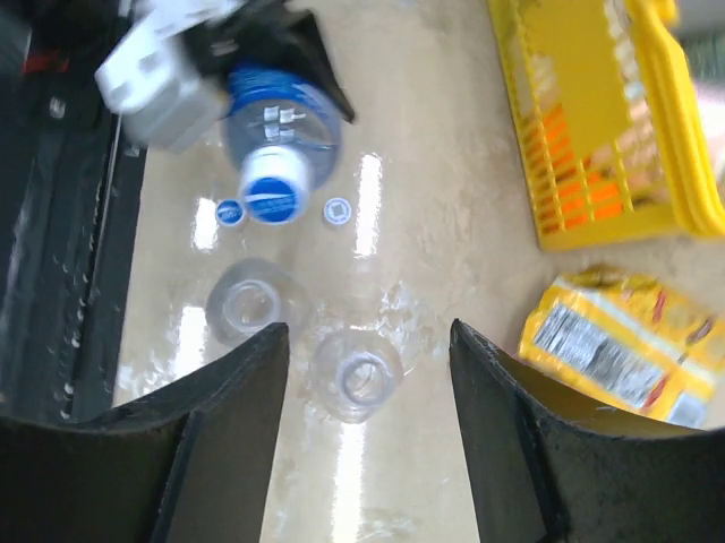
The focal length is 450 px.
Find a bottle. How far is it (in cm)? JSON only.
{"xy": [280, 125], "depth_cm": 21.6}
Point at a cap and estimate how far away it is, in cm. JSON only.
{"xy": [275, 172], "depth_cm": 19.7}
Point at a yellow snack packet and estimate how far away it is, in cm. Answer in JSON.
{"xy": [610, 333], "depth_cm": 45.9}
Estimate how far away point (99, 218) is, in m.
0.433
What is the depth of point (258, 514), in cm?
11.2
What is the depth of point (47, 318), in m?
0.410
